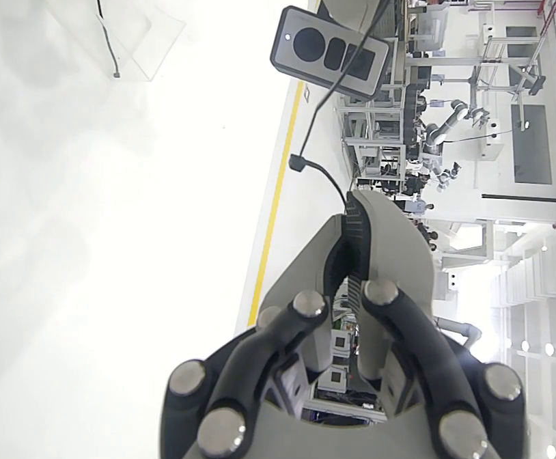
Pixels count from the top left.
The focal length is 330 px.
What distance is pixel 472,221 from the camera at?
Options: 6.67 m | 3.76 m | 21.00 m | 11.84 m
6.67 m
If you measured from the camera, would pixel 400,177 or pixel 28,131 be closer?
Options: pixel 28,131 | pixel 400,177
pixel 28,131
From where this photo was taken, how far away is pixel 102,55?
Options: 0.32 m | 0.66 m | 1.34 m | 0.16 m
0.32 m
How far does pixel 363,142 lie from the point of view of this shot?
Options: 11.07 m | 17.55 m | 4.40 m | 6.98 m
4.40 m
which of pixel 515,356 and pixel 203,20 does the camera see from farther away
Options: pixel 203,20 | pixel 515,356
pixel 515,356
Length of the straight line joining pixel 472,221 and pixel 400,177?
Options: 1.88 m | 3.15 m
3.15 m
